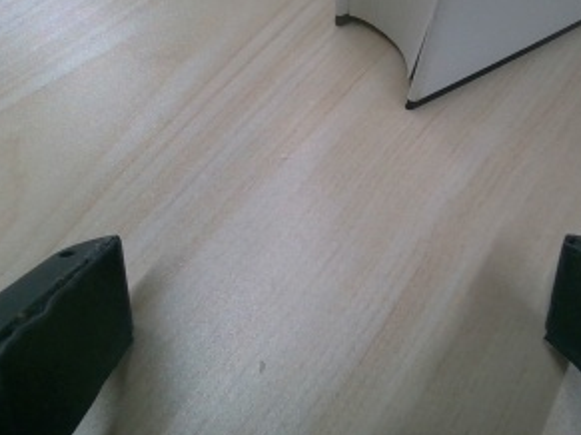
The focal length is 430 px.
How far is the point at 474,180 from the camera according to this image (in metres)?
0.116

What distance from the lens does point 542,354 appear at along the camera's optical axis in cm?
9.6

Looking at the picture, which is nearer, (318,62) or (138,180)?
(138,180)

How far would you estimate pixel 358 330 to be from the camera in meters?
0.098

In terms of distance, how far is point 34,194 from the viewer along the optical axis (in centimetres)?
11.3

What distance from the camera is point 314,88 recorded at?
0.130 m

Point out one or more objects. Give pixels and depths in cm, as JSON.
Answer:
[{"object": "book", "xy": [472, 22], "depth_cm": 11.7}]

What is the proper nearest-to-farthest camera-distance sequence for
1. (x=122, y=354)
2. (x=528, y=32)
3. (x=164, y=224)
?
(x=122, y=354) < (x=164, y=224) < (x=528, y=32)

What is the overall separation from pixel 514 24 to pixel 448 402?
0.354 ft

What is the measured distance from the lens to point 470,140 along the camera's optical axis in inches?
4.82

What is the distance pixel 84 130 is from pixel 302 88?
64mm

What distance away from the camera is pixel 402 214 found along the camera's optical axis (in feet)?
0.366

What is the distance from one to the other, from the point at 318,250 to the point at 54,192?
7.0 centimetres

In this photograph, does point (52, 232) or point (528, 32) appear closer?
point (52, 232)

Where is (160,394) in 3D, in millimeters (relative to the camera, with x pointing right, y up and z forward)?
(-28, -38, 92)

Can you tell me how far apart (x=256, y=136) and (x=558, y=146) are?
8.6 centimetres

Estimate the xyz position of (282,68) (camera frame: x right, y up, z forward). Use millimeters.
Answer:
(-2, 46, 134)

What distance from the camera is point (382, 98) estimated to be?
0.423 ft
